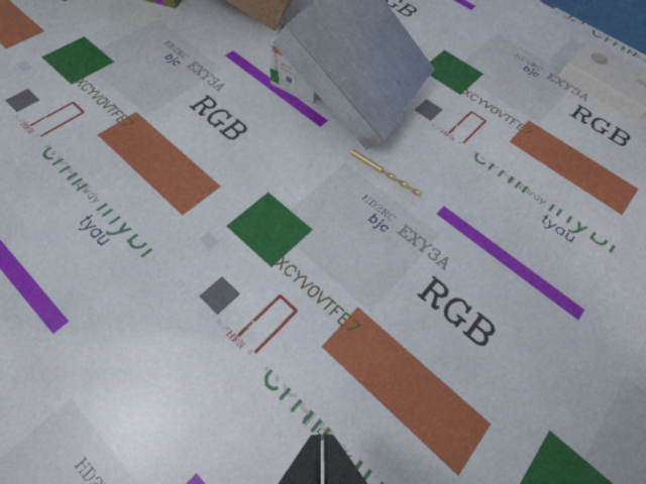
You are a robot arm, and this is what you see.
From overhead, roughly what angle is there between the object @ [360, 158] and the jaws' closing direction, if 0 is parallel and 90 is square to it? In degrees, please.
37°
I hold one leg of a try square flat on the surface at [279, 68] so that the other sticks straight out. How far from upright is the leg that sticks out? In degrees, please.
90°
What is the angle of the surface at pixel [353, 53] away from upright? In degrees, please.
57°
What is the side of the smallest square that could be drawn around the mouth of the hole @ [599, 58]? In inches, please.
0.6 inches
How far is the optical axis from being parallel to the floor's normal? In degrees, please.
27°
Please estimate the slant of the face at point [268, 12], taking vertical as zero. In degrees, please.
0°
